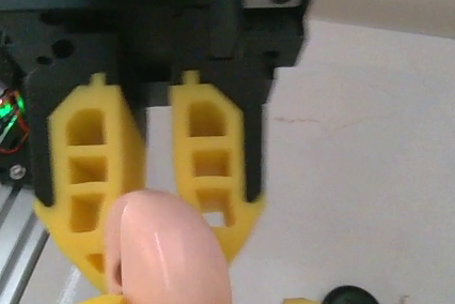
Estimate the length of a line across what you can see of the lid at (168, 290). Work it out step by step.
Physical span ≈ 2.1 cm
Edges: (126, 301), (228, 276)
Apparent span = √((228 - 126)² + (301 - 276)²) = 105 px
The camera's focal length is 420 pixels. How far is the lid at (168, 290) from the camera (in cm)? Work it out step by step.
Depth = focal length × physical span / apparent span = 420 × 2.1 / 105 = 8.4 cm
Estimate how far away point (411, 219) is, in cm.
39.3
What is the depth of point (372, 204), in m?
0.402
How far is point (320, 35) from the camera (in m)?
0.560
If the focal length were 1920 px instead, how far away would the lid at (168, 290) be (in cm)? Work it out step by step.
Depth = focal length × physical span / apparent span = 1920 × 2.1 / 105 = 38.4 cm
